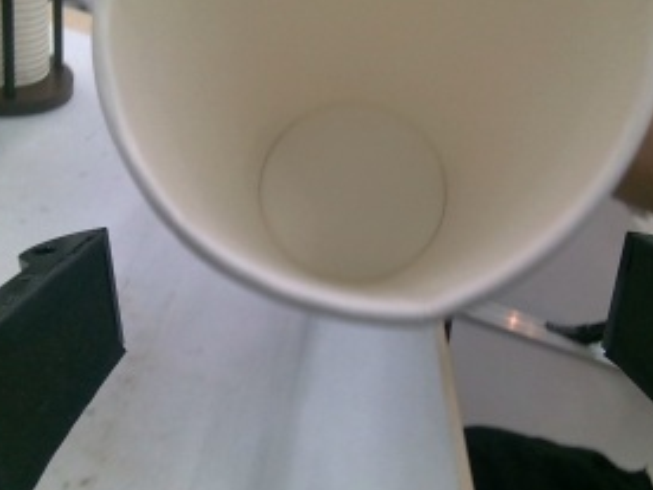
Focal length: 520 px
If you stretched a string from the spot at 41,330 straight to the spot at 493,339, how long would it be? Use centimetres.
132.9 centimetres
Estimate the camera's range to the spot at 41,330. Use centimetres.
7.2 centimetres
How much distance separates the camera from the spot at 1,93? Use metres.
0.329 metres
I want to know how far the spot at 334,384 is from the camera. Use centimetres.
24.1 centimetres
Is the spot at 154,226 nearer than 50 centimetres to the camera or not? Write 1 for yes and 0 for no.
1
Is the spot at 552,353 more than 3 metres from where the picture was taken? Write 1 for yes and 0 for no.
0
